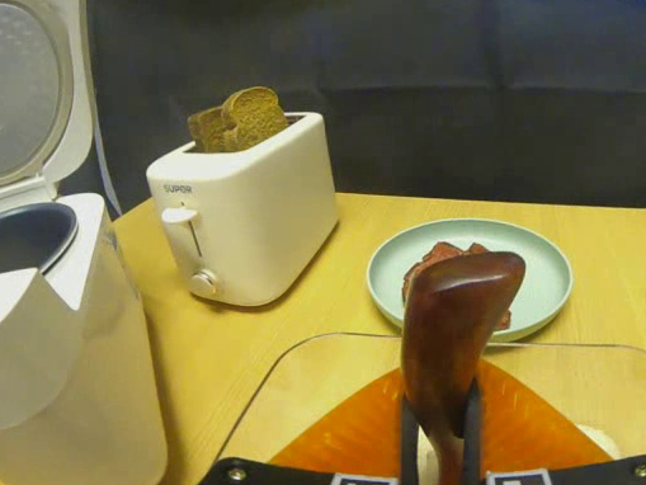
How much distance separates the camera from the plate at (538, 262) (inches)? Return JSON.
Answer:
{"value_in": 15.3}
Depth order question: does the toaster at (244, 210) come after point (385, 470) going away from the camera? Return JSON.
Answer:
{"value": true}
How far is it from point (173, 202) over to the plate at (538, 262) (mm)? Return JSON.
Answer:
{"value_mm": 372}
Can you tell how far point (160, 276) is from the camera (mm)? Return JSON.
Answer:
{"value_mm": 509}
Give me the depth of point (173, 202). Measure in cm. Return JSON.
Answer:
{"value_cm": 36.0}
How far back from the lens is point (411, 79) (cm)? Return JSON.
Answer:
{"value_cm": 53.9}
